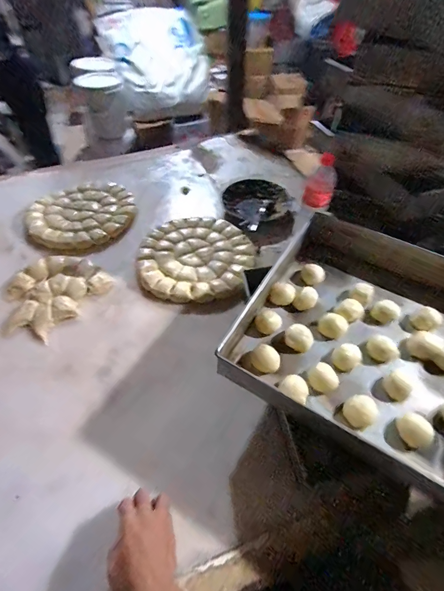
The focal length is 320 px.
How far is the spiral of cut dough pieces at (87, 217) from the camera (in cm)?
91.3
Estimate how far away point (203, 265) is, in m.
0.768
